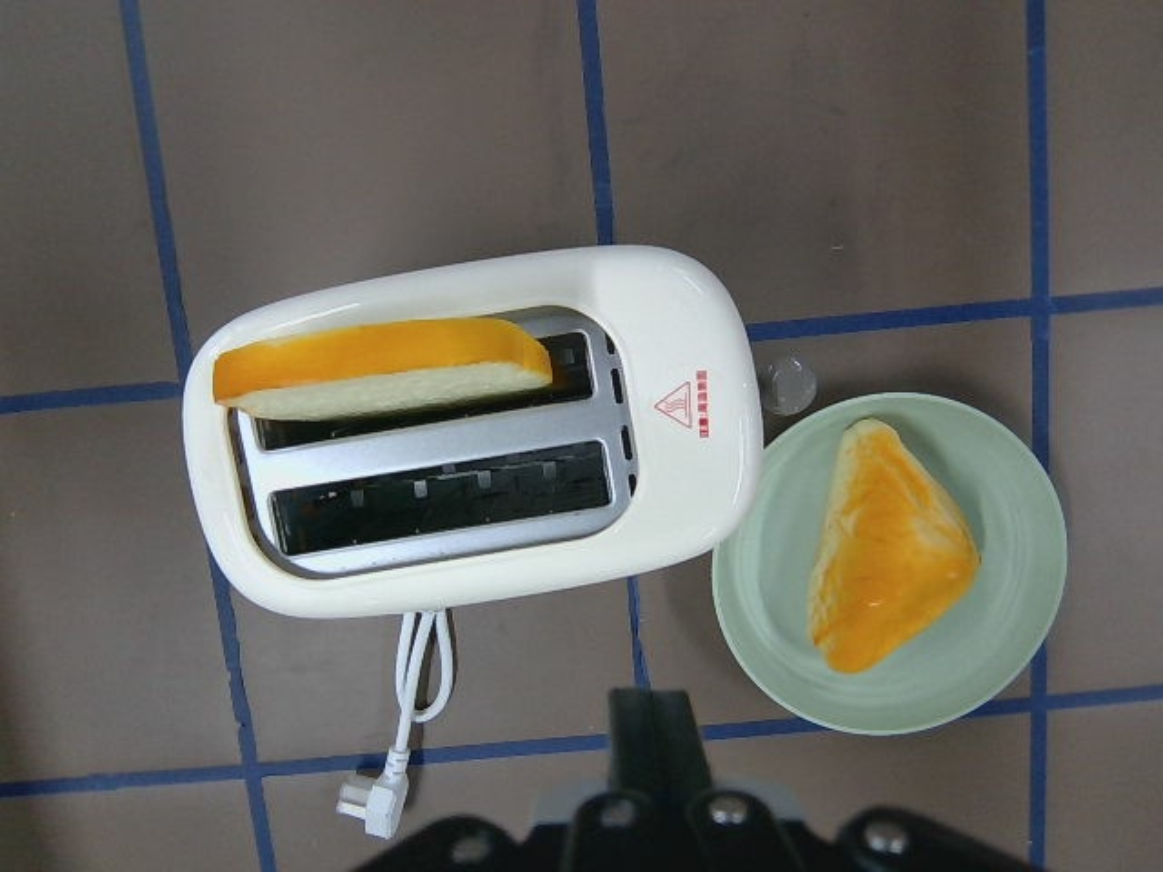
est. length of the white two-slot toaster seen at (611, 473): 21.5 cm
